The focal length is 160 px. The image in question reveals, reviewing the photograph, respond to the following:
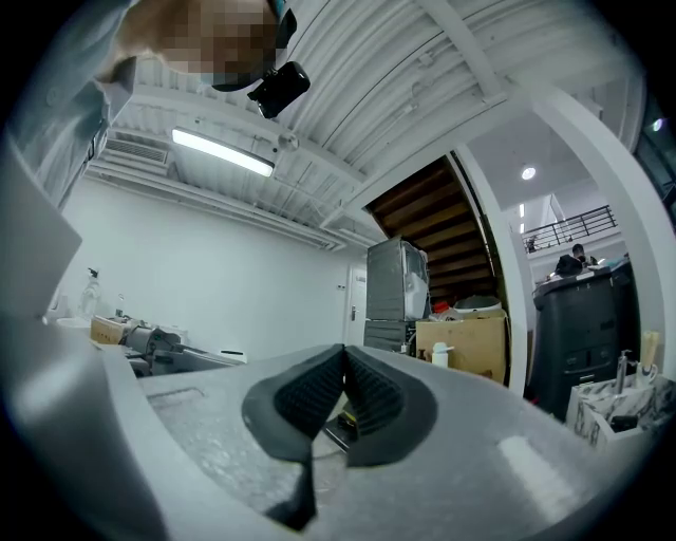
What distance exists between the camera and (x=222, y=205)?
213.2cm

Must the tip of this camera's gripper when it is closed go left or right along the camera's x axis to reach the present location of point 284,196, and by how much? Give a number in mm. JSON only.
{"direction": "left", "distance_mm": 936}

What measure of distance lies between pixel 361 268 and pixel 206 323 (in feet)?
11.20

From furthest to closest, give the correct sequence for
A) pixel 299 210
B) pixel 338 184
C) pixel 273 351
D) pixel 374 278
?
1. pixel 299 210
2. pixel 273 351
3. pixel 338 184
4. pixel 374 278

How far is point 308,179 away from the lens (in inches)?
83.19

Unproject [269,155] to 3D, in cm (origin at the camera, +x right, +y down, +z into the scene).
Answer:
(-92.4, -140.2, 172.4)

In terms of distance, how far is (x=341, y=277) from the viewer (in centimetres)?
360.1

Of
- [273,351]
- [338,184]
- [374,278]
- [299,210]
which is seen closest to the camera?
[374,278]

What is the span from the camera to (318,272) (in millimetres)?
3279

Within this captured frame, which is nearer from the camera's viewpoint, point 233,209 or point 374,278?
point 374,278

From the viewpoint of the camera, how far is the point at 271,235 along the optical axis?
2847 millimetres

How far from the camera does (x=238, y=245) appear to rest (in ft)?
8.03

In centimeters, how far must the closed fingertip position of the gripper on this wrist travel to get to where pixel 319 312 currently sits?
315.0

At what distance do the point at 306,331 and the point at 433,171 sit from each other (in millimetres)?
3203

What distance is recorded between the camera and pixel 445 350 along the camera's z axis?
0.71 meters

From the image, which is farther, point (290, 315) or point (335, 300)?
point (335, 300)

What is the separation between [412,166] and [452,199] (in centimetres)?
71.1

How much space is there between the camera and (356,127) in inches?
54.64

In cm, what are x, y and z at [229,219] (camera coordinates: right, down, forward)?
(-197.0, -80.2, 242.5)

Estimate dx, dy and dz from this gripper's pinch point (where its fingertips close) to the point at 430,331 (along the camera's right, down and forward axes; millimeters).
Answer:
(565, 366, 784)

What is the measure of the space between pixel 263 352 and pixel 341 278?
215.6cm

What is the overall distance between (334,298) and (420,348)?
8.354 ft

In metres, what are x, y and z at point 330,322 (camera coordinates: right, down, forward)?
(-0.240, 1.198, 3.180)

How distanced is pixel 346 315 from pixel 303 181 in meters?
2.77

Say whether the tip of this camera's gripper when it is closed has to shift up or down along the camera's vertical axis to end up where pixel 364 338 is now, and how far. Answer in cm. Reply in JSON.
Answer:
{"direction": "down", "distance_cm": 76.5}

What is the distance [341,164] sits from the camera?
1.76 metres

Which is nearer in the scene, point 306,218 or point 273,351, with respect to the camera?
point 273,351
